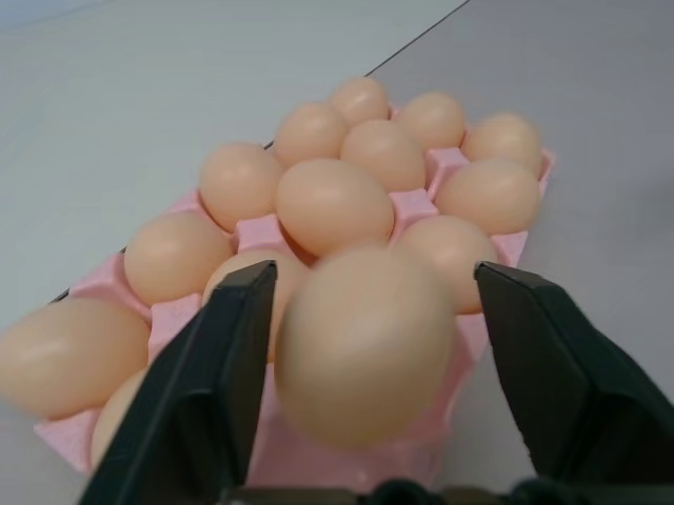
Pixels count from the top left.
Nearer to camera: the egg at 363,341, or the spot at 76,274?
Options: the egg at 363,341 | the spot at 76,274

the egg at 363,341

What is the distance between the spot at 586,457 and the egg at 363,341, measured point to point?
Options: 16cm | 4cm | 10cm | 7cm

4cm

Depth reading at the spot at 586,457?
Options: 4cm | 7cm | 2cm | 11cm

7cm

How far is the spot at 535,315 to the spot at 578,347, in centimeters? A rough figure will do.

1cm

Calculate the distance from the spot at 398,300 to the spot at 76,274.
Options: 17cm | 11cm

17cm

